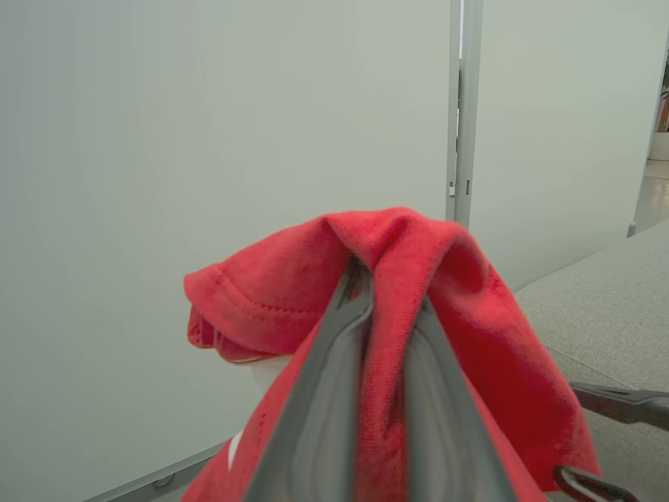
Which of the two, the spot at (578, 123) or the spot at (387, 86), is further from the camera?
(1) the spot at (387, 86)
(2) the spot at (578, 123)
2
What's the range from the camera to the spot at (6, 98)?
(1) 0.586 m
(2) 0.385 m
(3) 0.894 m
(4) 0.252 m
2
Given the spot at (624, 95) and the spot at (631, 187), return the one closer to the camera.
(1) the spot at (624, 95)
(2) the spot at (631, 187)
1
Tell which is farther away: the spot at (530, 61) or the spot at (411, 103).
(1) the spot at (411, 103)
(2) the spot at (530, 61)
2
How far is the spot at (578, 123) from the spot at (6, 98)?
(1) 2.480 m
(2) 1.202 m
2
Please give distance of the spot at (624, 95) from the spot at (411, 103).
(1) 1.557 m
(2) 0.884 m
2
